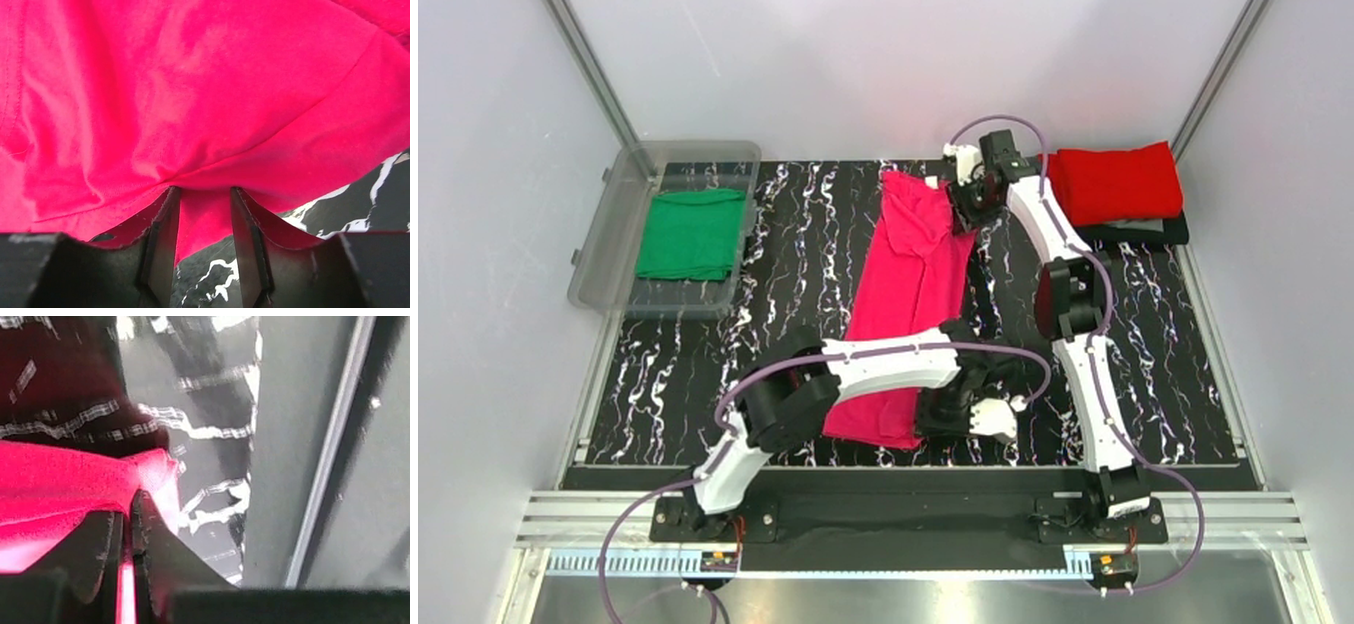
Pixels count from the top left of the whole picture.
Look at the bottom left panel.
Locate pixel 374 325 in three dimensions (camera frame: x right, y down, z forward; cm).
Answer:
(5.0, -4.3, 14.7)

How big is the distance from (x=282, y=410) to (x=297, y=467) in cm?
3.8

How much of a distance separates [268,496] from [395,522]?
0.09 metres

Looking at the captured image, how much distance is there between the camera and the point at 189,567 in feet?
0.28

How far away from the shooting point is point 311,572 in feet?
0.96

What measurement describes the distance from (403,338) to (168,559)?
0.351 ft

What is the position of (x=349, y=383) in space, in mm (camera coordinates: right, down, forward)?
(47, -29, 163)

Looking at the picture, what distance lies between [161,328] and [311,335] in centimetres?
4.6

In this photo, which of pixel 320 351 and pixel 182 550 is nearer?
pixel 182 550

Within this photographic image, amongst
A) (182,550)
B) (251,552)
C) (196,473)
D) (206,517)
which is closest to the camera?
(182,550)

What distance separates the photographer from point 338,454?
0.20 meters

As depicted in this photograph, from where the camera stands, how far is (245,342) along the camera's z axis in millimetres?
136

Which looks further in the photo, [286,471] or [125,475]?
[286,471]

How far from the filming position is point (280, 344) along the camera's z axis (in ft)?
0.46

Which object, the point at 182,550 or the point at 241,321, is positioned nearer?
the point at 182,550

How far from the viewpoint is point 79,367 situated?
0.413 feet

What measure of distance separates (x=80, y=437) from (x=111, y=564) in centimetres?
7.3

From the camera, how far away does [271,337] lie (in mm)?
137

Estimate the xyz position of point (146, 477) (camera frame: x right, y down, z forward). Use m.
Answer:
(-0.019, 0.002, 0.154)

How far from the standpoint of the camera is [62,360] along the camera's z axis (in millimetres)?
122

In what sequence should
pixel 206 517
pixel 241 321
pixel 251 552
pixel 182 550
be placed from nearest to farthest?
1. pixel 182 550
2. pixel 241 321
3. pixel 206 517
4. pixel 251 552

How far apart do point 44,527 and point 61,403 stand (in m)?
0.04

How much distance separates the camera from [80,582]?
0.08 meters
